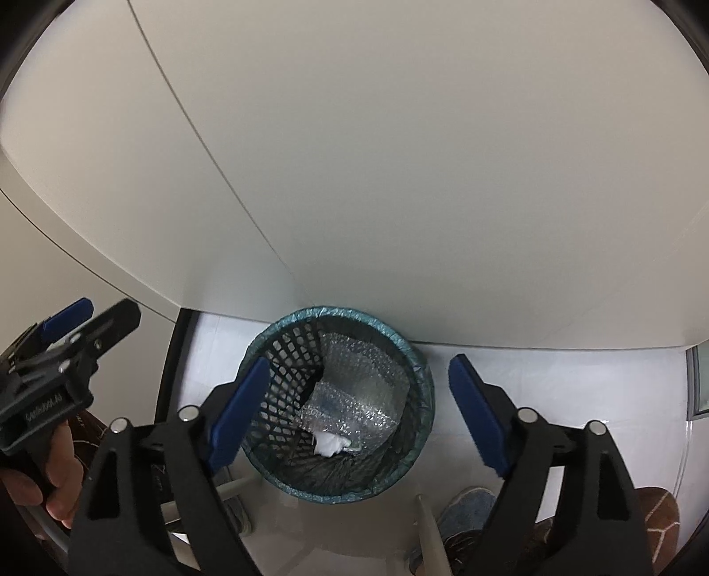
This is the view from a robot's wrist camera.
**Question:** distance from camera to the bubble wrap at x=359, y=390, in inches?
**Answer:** Roughly 17.9 inches from the viewpoint.

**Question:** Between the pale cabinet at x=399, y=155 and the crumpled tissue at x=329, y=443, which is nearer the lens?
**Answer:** The pale cabinet.

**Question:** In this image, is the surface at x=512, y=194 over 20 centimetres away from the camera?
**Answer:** no

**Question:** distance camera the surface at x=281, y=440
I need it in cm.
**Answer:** The camera is 38.9 centimetres from the surface at x=281, y=440.

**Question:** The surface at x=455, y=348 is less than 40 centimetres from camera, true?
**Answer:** no

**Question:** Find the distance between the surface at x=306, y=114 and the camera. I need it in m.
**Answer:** 0.120 metres, roughly.

